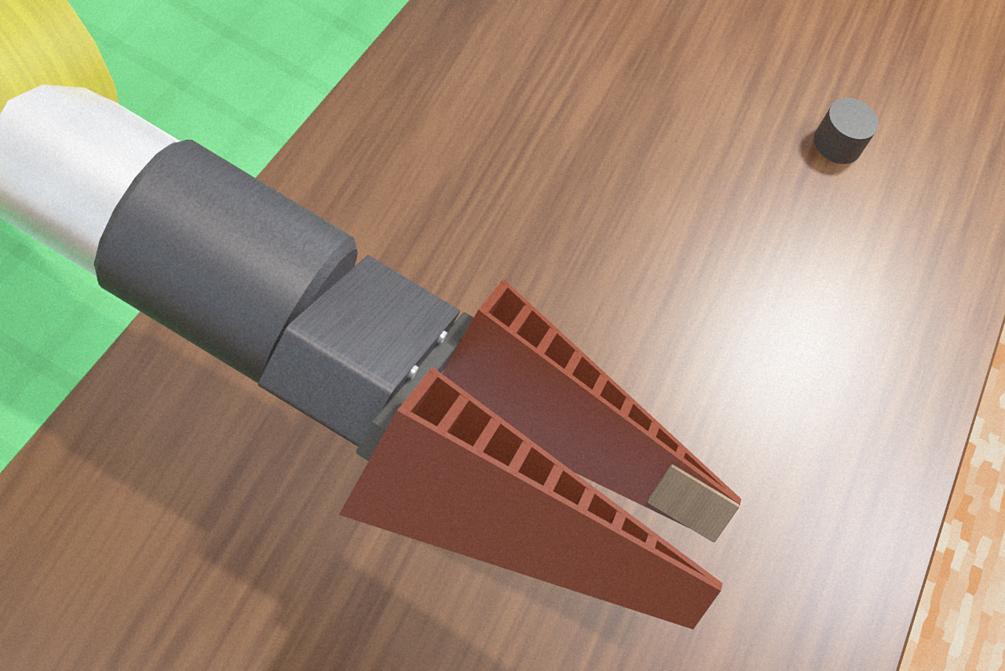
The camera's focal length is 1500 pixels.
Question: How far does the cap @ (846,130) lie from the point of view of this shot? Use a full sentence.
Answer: The z-distance from the camera to the cap @ (846,130) is 31.7 in.

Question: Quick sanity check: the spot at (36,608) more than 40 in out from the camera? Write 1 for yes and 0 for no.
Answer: 0

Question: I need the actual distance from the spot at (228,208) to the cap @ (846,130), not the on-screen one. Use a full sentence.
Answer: The distance from the spot at (228,208) to the cap @ (846,130) is 16.8 in.

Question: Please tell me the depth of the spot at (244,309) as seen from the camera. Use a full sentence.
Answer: Relative to the camera, the spot at (244,309) sits at a depth of 18.9 in.

